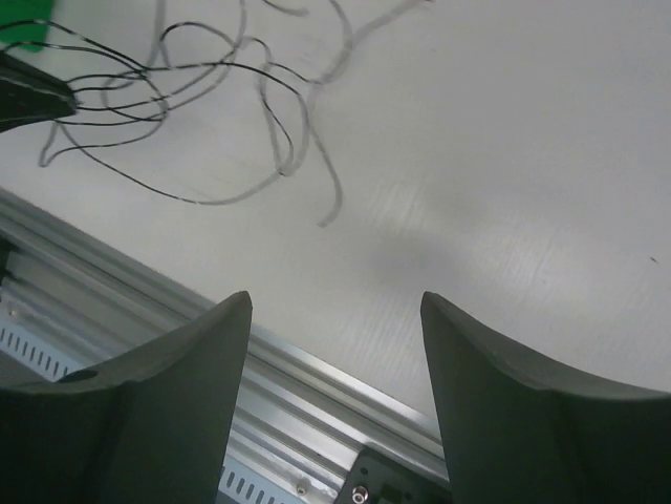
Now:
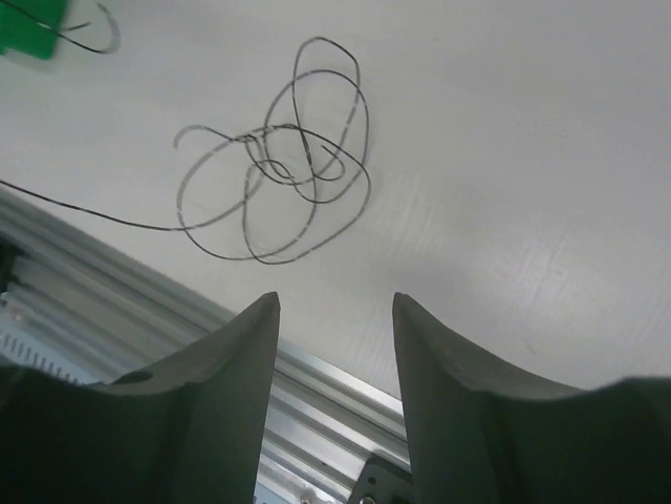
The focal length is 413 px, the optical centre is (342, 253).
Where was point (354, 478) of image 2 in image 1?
[348, 468]
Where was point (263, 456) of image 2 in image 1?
[257, 445]
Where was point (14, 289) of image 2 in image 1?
[8, 284]
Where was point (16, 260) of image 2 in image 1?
[10, 256]
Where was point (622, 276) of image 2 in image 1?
[600, 279]
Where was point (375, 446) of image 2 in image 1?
[367, 439]
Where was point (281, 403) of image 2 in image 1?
[274, 396]
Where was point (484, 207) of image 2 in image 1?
[471, 210]
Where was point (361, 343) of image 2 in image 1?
[351, 340]
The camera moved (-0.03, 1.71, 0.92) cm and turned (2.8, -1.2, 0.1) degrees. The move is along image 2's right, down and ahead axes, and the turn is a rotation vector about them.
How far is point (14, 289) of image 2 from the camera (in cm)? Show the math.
Same point in image 1: (8, 284)
Lens distortion: too large to triangulate
Depth by eye ~ 42.6 cm
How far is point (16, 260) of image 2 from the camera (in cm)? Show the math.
Same point in image 1: (10, 256)
Lens distortion: too large to triangulate
Depth by eye ~ 42.6 cm
